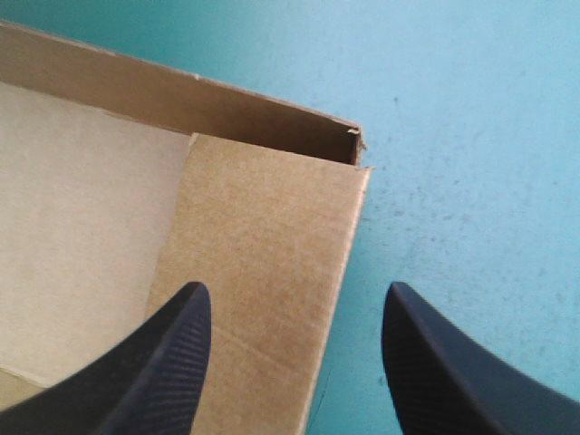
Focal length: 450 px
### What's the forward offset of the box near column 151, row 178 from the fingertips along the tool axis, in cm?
The box near column 151, row 178: 16.9 cm.

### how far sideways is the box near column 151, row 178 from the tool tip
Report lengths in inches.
3.5 in left.

